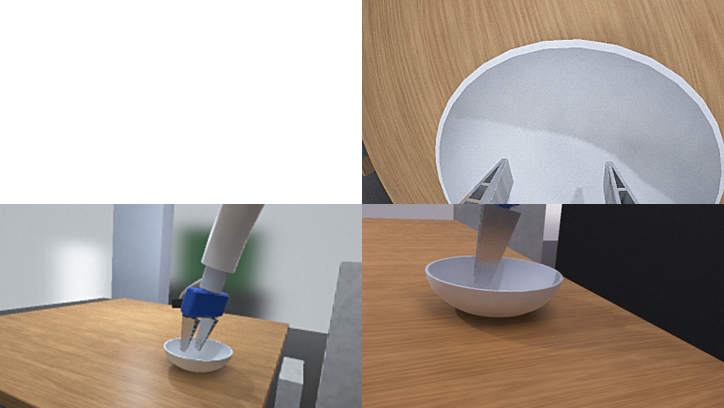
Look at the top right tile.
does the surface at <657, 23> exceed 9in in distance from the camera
Nope
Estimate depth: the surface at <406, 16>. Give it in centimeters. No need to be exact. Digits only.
15
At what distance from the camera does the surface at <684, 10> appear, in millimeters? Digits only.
94
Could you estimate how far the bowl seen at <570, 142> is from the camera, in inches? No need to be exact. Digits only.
5
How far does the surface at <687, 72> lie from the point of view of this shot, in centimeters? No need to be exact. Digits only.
10
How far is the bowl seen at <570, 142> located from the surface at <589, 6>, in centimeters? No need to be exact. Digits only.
8
